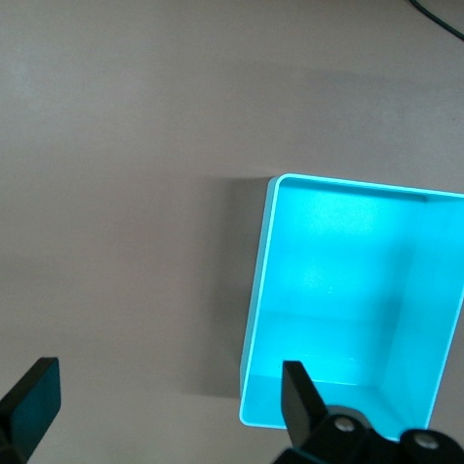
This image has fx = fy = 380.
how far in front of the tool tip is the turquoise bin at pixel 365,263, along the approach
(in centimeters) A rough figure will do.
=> 35 cm
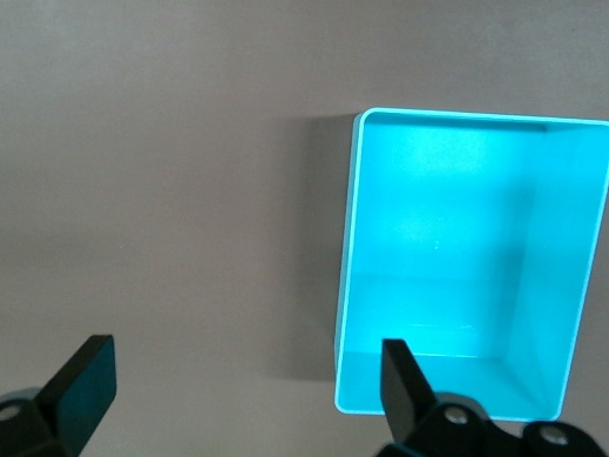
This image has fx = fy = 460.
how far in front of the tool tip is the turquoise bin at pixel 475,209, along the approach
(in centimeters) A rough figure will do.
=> 34 cm
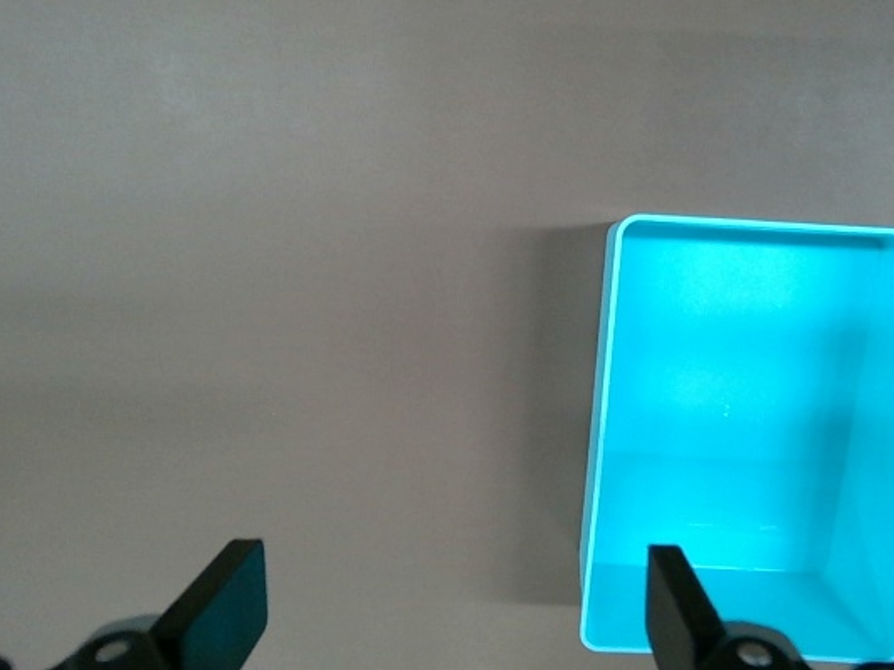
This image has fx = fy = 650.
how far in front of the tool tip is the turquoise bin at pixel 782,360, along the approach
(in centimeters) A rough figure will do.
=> 34 cm
